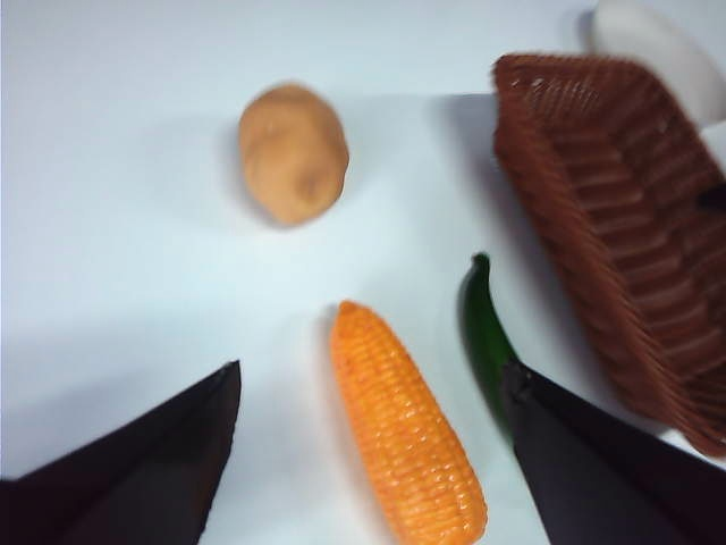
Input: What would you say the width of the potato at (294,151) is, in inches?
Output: 2.5
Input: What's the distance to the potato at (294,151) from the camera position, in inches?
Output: 11.1
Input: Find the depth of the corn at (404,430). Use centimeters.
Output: 23.6
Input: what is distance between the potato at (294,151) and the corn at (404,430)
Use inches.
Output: 6.2
